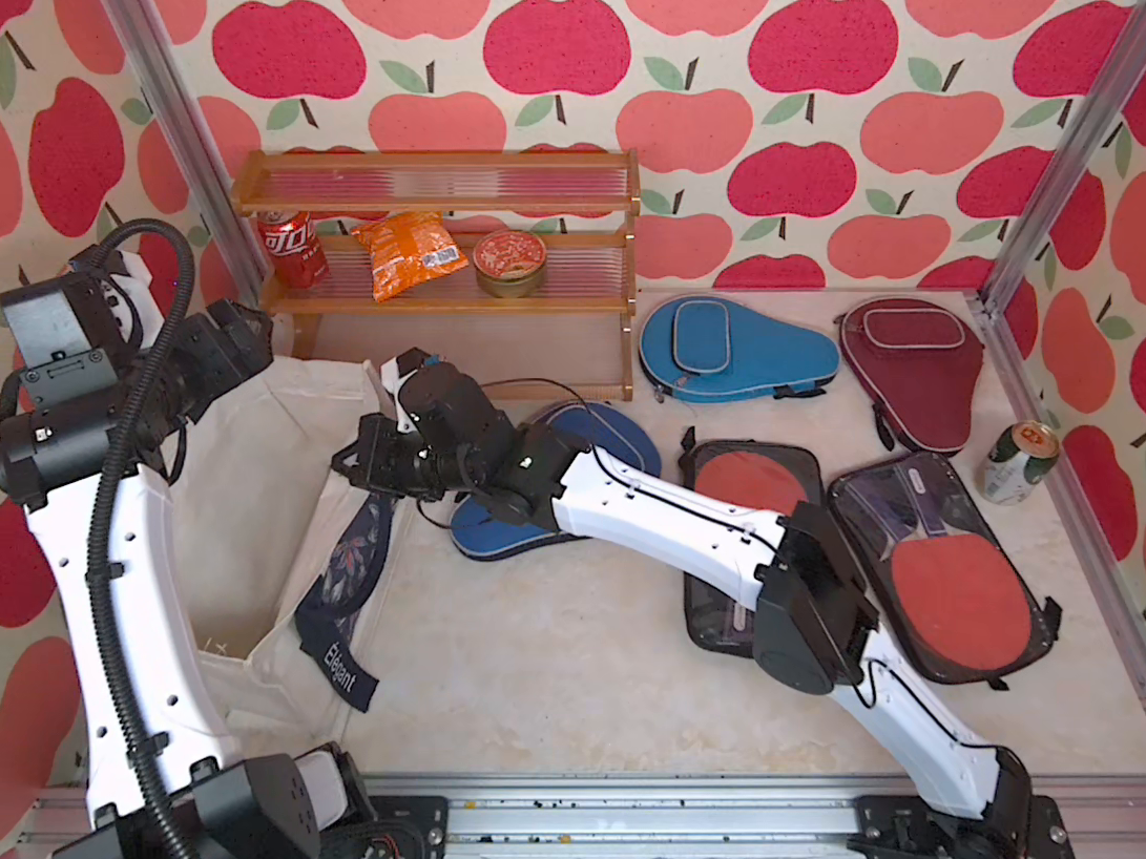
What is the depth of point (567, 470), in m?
0.631
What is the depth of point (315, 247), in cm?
99.0
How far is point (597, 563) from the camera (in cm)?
94.2
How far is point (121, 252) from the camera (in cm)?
61.7
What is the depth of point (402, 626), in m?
0.906
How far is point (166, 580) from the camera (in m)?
0.439
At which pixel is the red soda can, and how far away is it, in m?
(291, 242), 0.957 m
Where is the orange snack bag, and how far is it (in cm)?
(408, 250), 100.6 cm
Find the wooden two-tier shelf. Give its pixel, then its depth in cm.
(549, 233), 119.6 cm
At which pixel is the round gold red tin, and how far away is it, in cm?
(507, 265), 100.3 cm
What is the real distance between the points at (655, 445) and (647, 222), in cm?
35.2
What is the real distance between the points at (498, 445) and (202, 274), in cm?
66.4
